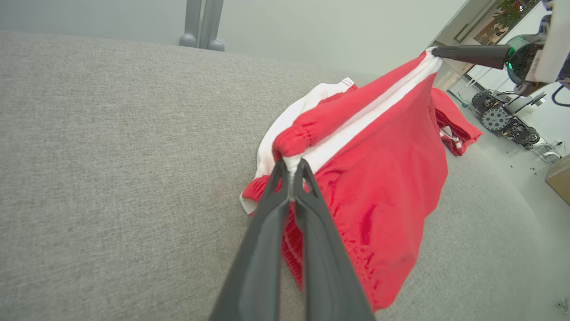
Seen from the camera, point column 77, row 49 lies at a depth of 200 millimeters.
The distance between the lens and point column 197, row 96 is 216 millimeters.
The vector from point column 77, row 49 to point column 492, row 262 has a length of 516 millimeters.
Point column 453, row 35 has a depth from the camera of 3386 millimeters.
